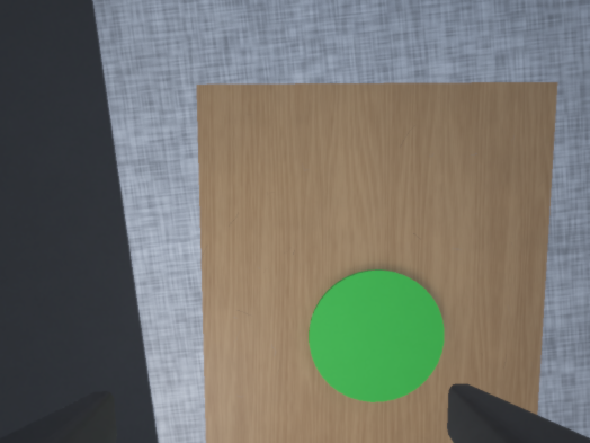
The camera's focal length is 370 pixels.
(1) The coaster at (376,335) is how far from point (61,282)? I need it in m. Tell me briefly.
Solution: The real-world distance between point (61,282) and the coaster at (376,335) is approximately 0.915 meters.
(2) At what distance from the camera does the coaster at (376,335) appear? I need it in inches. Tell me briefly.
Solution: The camera sees the coaster at (376,335) at a depth of 10.8 inches.
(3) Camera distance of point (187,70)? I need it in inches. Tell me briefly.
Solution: The distance from the camera to point (187,70) is 10.3 inches.
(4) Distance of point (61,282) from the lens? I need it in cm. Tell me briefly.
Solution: Point (61,282) is at a depth of 90.6 centimeters.
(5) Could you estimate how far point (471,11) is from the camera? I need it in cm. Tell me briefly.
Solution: Point (471,11) is at a depth of 27.0 centimeters.
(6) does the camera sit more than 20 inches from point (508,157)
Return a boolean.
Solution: False
